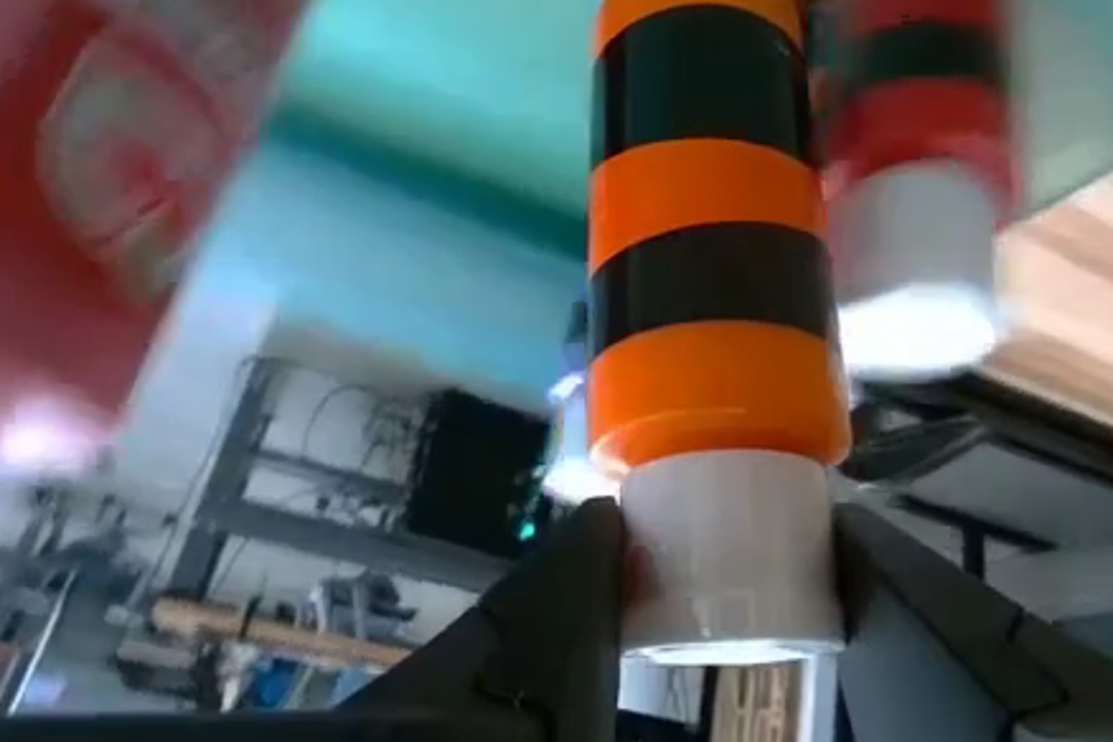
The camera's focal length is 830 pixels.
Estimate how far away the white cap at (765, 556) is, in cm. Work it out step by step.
Physical size ≈ 2.2 cm
Edges: (645, 559), (833, 555)
Size in pixels = sqrt((833 - 645)^2 + (559 - 555)^2) = 188 px
Distance from the camera = focal length * physical size / size in pixels = 830 * 2.2 / 188 = 9.7 cm
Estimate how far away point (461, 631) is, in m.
0.068
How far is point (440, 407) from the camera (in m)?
2.639
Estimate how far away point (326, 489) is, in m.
2.825
